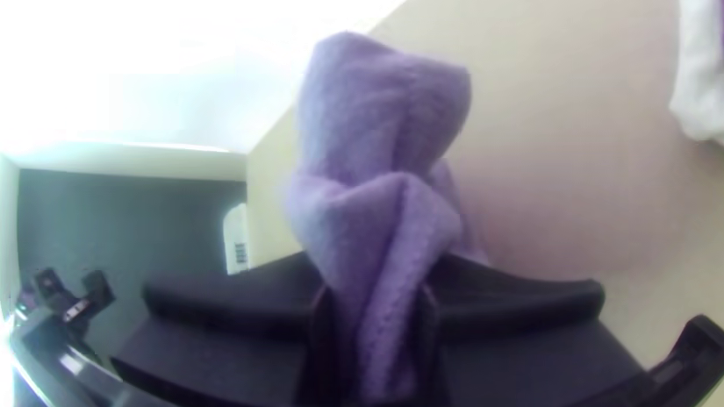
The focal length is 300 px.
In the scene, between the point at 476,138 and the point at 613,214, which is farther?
the point at 476,138

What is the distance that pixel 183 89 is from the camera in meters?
0.61

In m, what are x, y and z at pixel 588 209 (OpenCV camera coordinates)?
(0.155, 0.010, 0.166)

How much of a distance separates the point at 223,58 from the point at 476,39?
521 millimetres

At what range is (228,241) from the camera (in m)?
1.09

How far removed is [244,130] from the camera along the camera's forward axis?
92.2cm

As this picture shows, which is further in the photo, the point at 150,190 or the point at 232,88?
the point at 150,190

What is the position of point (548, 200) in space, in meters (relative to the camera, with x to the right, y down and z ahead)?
(0.136, 0.002, 0.192)

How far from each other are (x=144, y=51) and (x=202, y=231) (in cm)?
128.5

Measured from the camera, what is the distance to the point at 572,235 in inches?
6.92

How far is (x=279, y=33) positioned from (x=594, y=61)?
20.36 inches

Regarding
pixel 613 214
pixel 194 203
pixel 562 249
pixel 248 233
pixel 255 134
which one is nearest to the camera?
pixel 613 214

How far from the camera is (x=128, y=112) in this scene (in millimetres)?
660

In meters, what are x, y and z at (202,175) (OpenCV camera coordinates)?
(-0.879, -0.127, 1.490)

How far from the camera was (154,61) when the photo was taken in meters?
0.48

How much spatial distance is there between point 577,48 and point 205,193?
1771 mm

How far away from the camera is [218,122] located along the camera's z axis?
840 millimetres

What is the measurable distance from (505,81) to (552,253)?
14.3 cm

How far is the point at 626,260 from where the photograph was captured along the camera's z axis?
142 mm

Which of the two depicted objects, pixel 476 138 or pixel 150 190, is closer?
pixel 476 138

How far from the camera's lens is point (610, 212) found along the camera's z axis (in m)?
0.15

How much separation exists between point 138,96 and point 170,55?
0.22 m

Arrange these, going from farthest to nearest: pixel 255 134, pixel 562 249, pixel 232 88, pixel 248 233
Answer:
pixel 255 134 > pixel 248 233 > pixel 232 88 > pixel 562 249
